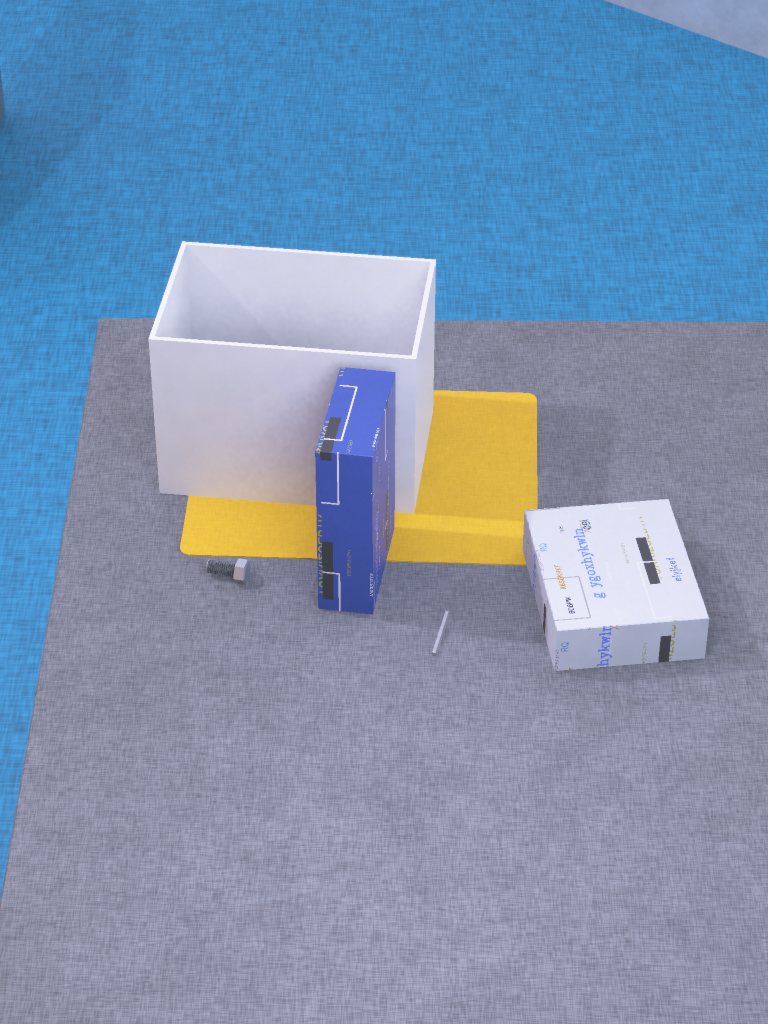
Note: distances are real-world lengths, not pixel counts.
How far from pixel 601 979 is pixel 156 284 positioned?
2.721 m

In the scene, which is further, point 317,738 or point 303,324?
point 303,324

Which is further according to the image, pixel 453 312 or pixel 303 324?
pixel 453 312

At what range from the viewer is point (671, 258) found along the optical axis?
16.055 feet

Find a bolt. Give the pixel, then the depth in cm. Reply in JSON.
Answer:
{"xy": [230, 569], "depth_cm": 276.1}

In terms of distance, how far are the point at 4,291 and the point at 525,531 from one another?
7.399ft

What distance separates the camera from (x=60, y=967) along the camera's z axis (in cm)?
233.9

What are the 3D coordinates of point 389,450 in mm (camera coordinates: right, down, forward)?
(6, -68, 2721)

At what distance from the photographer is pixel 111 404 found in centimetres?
302.8

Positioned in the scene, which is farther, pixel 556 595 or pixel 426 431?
pixel 426 431

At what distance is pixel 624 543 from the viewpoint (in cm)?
272.9

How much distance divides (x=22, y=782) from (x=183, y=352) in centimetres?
53.0

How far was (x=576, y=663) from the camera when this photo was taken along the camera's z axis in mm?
2652

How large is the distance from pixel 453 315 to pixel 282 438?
6.430ft

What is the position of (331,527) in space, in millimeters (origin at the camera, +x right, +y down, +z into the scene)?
(-56, 17, 2656)

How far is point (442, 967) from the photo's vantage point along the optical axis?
7.675 ft

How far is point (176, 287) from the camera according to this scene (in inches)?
112.71

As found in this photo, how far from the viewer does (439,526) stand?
2845 mm
